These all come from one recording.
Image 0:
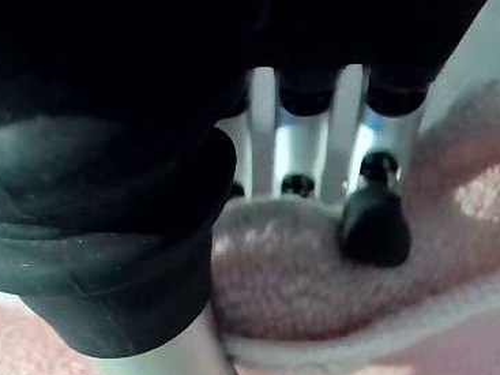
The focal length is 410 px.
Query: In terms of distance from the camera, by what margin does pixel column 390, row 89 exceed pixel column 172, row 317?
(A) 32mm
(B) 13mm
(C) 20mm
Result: (A)
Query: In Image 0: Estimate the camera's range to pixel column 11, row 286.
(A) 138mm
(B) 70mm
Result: (B)
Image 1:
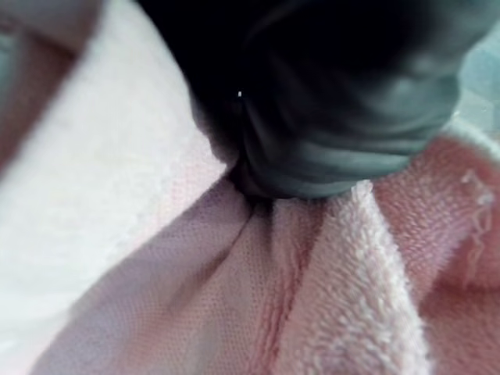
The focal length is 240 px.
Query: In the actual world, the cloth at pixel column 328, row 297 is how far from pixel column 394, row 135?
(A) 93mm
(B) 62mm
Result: (B)
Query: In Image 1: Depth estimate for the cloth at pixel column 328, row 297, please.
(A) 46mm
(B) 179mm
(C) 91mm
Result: (C)
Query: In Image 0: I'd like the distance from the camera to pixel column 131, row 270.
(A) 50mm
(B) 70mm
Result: (B)
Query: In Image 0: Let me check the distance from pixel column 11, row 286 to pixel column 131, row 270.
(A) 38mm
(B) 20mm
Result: (B)
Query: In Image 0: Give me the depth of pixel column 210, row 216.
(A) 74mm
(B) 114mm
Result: (A)
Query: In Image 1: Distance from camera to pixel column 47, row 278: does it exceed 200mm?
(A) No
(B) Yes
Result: (A)
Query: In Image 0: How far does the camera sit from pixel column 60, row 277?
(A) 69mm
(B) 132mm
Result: (A)
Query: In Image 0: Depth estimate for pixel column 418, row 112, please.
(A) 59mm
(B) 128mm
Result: (B)
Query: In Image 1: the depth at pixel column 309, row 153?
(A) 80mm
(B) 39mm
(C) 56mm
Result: (A)
